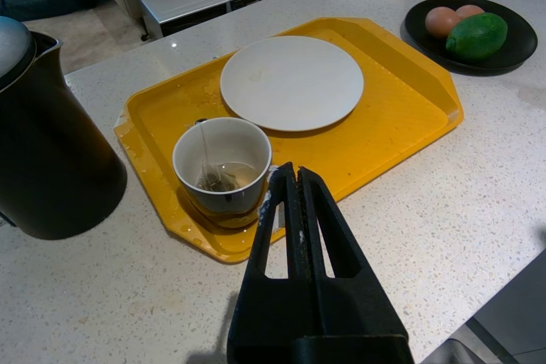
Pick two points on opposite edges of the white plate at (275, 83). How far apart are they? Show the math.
Actual size ≈ 20.2 cm
Edges: (220, 83), (363, 83)
Apparent size = 363 - 220 = 143 px
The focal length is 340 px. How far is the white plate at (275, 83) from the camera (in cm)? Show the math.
Distance from the camera = focal length · actual size / apparent size = 340 · 20.2 / 143 = 48.0 cm
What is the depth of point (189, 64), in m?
0.525
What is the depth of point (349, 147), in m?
0.432
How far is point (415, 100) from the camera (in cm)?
47.7
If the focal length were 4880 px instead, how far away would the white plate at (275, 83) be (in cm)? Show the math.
Distance from the camera = focal length · actual size / apparent size = 4880 · 20.2 / 143 = 689.3 cm
